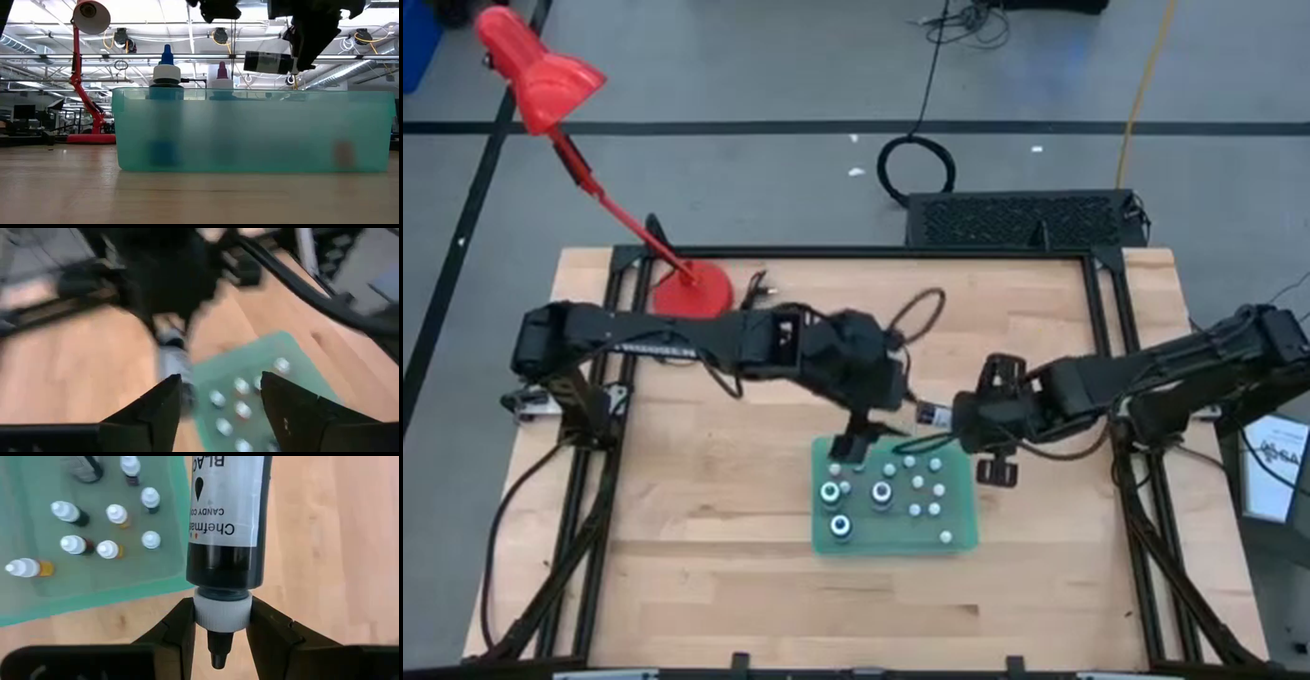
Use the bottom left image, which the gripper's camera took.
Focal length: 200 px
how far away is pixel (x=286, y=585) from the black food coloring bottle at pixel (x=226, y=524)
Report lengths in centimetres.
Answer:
About 20.9 cm.
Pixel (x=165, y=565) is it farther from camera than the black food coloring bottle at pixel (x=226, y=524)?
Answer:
Yes.
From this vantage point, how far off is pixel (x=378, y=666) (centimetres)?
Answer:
About 3.6 cm.
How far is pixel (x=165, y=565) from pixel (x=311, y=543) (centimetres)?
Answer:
About 19.1 cm.
